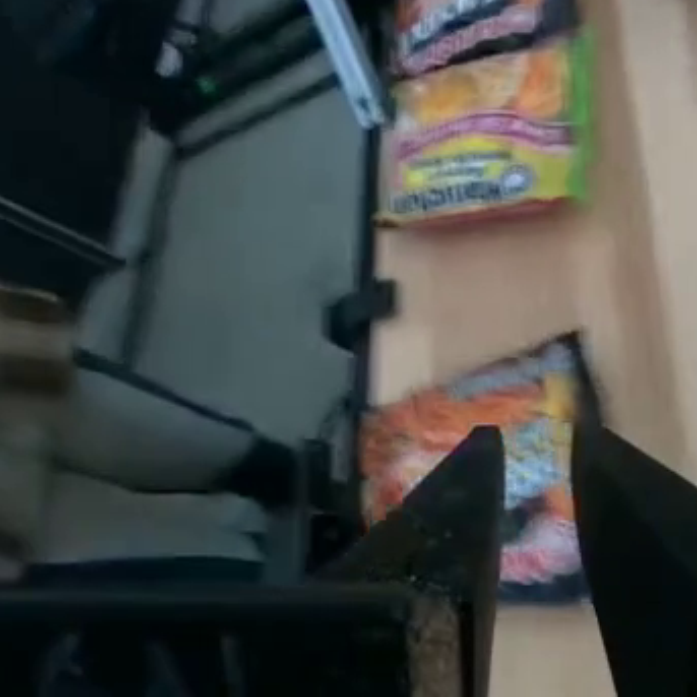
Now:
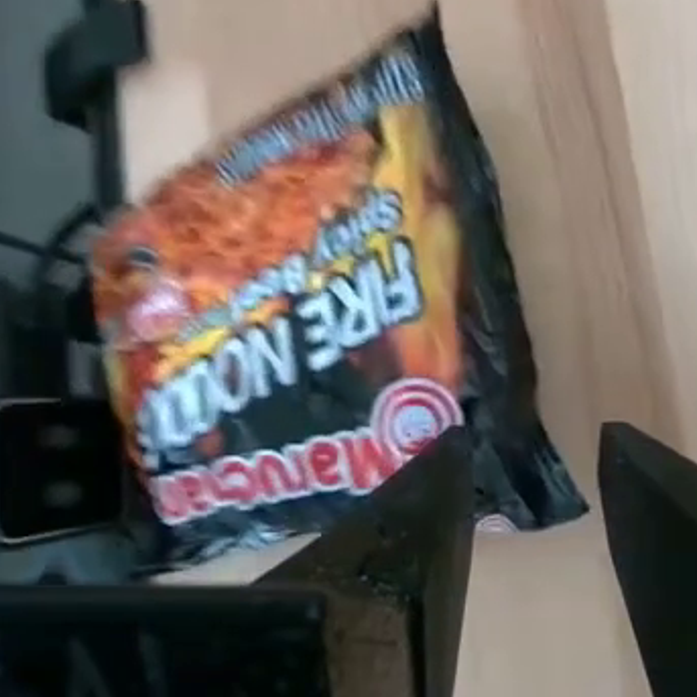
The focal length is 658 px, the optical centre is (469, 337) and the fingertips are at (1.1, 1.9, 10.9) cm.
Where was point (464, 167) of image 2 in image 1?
[588, 409]
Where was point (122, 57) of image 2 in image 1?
[377, 315]
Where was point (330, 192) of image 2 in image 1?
[516, 413]
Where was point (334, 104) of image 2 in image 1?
[520, 366]
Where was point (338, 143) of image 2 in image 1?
[520, 387]
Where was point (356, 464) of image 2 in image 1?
[523, 568]
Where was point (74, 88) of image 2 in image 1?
[344, 328]
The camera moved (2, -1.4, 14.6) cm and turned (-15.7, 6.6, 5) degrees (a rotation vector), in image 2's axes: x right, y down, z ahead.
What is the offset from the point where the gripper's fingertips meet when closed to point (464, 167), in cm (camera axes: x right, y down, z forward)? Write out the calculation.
In image 1: (588, 409)
Lens distortion: small
Corrected for the turn = (588, 409) rotated by (15.7, -6.6, -5) degrees = (509, 220)
Disparity in y = 220 - 167 = 53 px
Pixels from centre = 220 - 337 = -117 px
Depth = (focal length · move down - pixels from centre · move ahead) / disparity = (658 · (-1.4) - (-117) · 14.6) / 53 = (-921.2 - (-1708.2)) / 53 = 787 / 53 = 14.8 cm
Right of the camera = (x - centre x) · depth / focal length = (464 - 469) · 14.8 / 658 = -0.1 cm
Down from the camera = (y - centre y) · depth / focal length = (167 - 337) · 14.8 / 658 = -3.8 cm
Offset = (right, down, depth) - fingertips = (-0.1, -3.8, 14.8) - (1.1, 1.9, 10.9) = (-1.2, -5.7, 3.9) cm
Would closing now pinch that exact spot? no
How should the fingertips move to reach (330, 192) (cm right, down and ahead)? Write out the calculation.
In image 1: (516, 413)
Lens distortion: small
Corrected for the turn = (516, 413) rotated by (15.7, -6.6, -5) degrees = (438, 230)
Disparity in x = 438 - 330 = 108 px
Pixels from centre = 438 - 469 = -31 px
Depth = (focal length · move right - pixels from centre · move ahead) / disparity = (658 · 2 - (-31) · 14.6) / 108 = (1316 - (-452.6)) / 108 = 1768.6 / 108 = 16.4 cm
Right of the camera = (x - centre x) · depth / focal length = (330 - 469) · 16.4 / 658 = -3.5 cm
Down from the camera = (y - centre y) · depth / focal length = (192 - 337) · 16.4 / 658 = -3.6 cm
Offset = (right, down, depth) - fingertips = (-3.5, -3.6, 16.4) - (1.1, 1.9, 10.9) = (-4.6, -5.5, 5.5) cm
Would closing now pinch that exact spot? no
